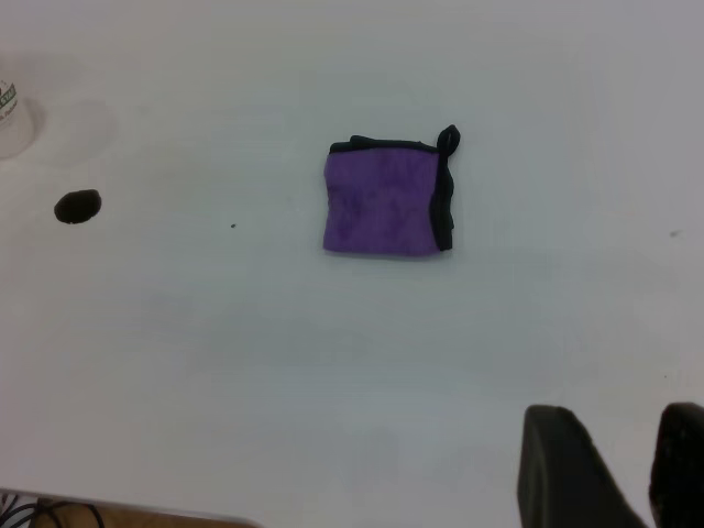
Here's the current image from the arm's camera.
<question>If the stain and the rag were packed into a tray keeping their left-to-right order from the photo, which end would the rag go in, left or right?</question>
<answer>Right.</answer>
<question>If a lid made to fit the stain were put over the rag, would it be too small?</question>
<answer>Yes.</answer>
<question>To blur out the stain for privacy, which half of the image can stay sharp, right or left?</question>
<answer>Right.</answer>
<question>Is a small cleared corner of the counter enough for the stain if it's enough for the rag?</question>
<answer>Yes.</answer>
